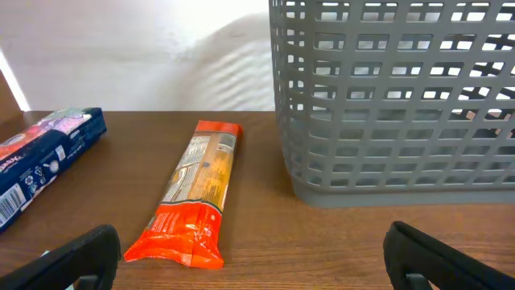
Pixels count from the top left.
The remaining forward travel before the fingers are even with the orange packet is 12.5 cm.
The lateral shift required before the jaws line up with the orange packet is 7.8 cm left.
